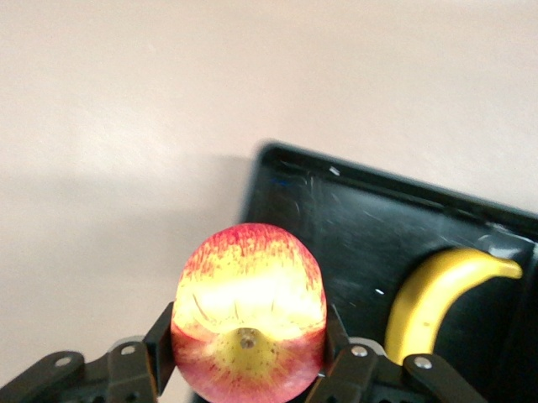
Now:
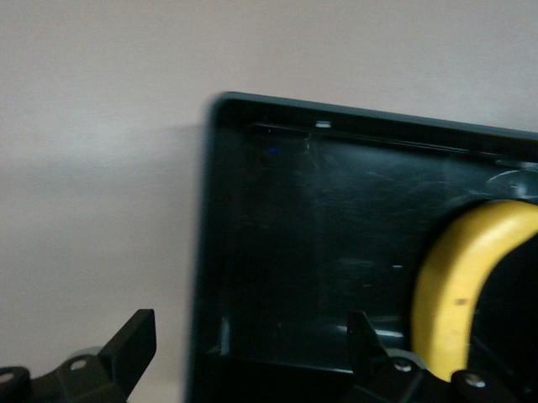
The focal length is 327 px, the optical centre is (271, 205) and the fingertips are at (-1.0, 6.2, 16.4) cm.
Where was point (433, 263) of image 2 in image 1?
[406, 291]
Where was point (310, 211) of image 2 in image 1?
[313, 236]
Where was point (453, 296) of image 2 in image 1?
[420, 320]
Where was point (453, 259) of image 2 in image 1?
[422, 290]
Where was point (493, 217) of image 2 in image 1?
[457, 261]
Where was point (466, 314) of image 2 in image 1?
[430, 336]
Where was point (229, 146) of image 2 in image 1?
[262, 178]
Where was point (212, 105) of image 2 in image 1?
[261, 148]
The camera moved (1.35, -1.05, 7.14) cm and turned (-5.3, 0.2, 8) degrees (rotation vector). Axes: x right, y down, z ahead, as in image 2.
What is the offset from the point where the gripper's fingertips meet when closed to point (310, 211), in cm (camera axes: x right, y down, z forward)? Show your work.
Same point in image 1: (313, 236)
Lens distortion: small, but the parallax is too slight for a reliable depth
Depth by eye: about 28.3 cm
Right of the camera = (x - centre x) * depth / focal length = (310 - 271) * 28.3 / 327 = 3.4 cm
Down from the camera = (y - centre y) * depth / focal length = (211 - 205) * 28.3 / 327 = 0.5 cm
Offset = (right, down, depth) - fingertips = (3.4, 0.5, 28.3) - (-1.0, 6.2, 16.4) = (4.4, -5.7, 11.9) cm
Between the fingers? no
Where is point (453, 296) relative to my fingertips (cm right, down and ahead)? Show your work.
Same point in image 1: (420, 320)
Lens distortion: small
Corrected for the turn = (420, 320) rotated by (5.3, -0.2, -8) degrees = (427, 266)
Disparity in y = 266 - 296 = -30 px
Pixels from centre = 266 - 205 = 61 px
Depth = (focal length * move down - pixels from centre * move ahead) / disparity = (327 * (-1.05) - 61 * 7.14) / (-30) = (-343.35 - 435.54) / (-30) = -778.89 / (-30) = 26.0 cm
Right of the camera: about 14.6 cm
Down from the camera: about 7.4 cm
Offset = (right, down, depth) - fingertips = (14.6, 7.4, 26.0) - (-1.0, 6.2, 16.4) = (15.6, 1.2, 9.6) cm
Between the fingers? no
